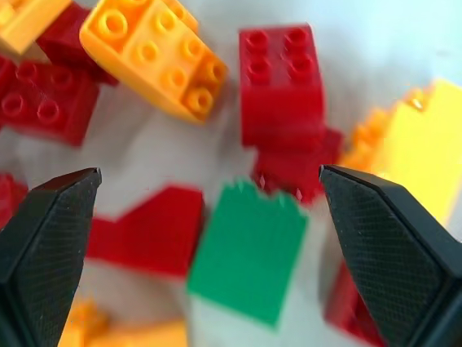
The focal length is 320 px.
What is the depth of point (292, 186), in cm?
11.7
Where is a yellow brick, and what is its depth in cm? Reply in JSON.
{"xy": [131, 34], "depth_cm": 11.2}
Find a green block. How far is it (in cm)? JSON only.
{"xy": [251, 242], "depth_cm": 10.6}
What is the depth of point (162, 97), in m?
0.120
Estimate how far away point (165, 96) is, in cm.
11.8
